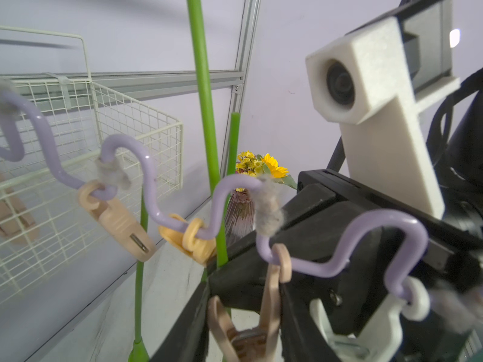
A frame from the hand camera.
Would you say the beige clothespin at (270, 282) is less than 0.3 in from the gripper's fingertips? Nope.
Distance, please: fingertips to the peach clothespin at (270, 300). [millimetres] About 18 mm.
